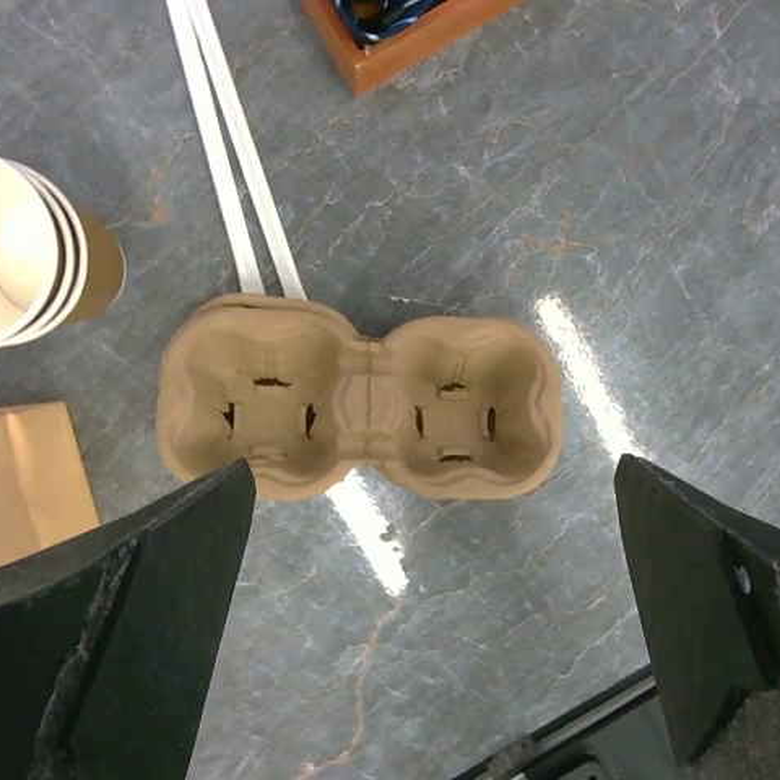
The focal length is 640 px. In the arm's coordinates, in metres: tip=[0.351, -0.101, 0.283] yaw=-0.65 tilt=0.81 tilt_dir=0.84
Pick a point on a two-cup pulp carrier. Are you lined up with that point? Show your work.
Two-cup pulp carrier: at (361, 408)
Going straight down, the gripper lands at: (404, 397)
Error right in the image ~ -0.024 m
Error up in the image ~ -0.005 m
Image right, in the arm's axes = (cos(yaw), sin(yaw)) = (cos(-0.65), sin(-0.65)) = (0.796, -0.605)
Image up, in the arm's axes = (-sin(yaw), cos(yaw)) = (0.605, 0.796)
Move = error right * image right + error up * image up = -0.024 * (0.796, -0.605) + (-0.005) * (0.605, 0.796) = (-0.022, 0.011) m
New position = tip + move = (0.351, -0.101) + (-0.022, 0.011) = (0.329, -0.090) m
Length of the move = sqrt((-0.022)**2 + 0.011**2) = 0.025 m
Lined up (within 0.02 m)? 0.025 >= 0.02, so no
